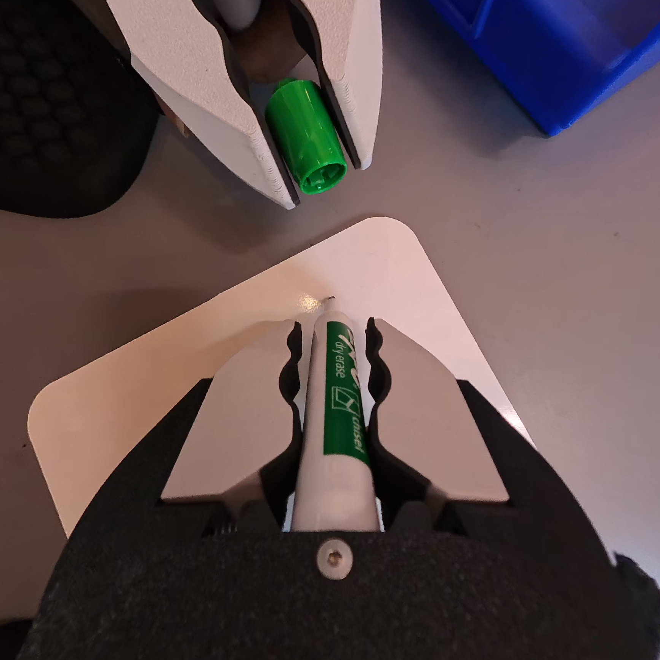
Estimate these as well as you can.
Query: What's the z-distance of the marker at (335,413) from the camera?
Result: 79 mm.
Query: Which is nearer to us in this shot, the point at (423,452) or the point at (523,415)?
Result: The point at (423,452).
Query: Is it more than 100 mm from the camera to the point at (54,37)? Reply YES or NO.
Result: YES.
